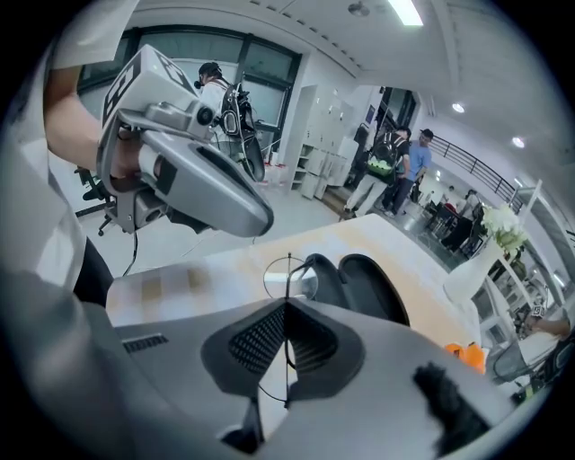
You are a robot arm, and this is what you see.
Let me know the depth of the empty case. Tell me briefly. Write "n/a" for anything that's not in the picture.
Answer:
It's roughly 0.20 m from the lens.
Along the viewing direction, how far away is the spot at pixel <327, 222>? Tell me briefly.
Answer:
Depth: 2.04 m.
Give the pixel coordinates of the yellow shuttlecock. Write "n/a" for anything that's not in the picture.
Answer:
n/a
Range to the spot at pixel <181, 257>? Tell me briefly.
Answer:
1.04 m, roughly.
